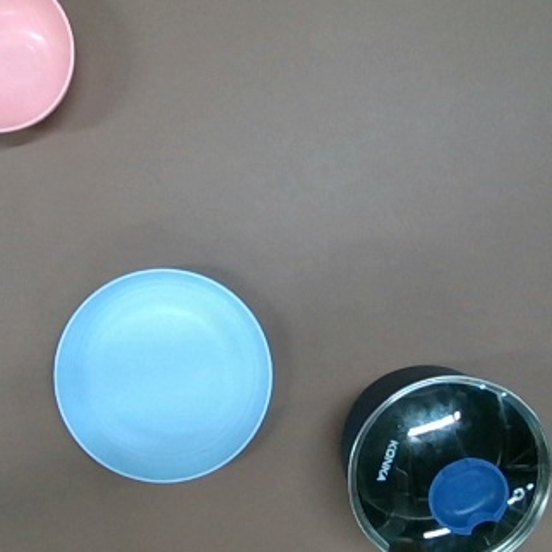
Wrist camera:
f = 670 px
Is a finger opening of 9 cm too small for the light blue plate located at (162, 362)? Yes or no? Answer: yes
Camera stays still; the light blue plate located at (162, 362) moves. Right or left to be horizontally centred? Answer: right
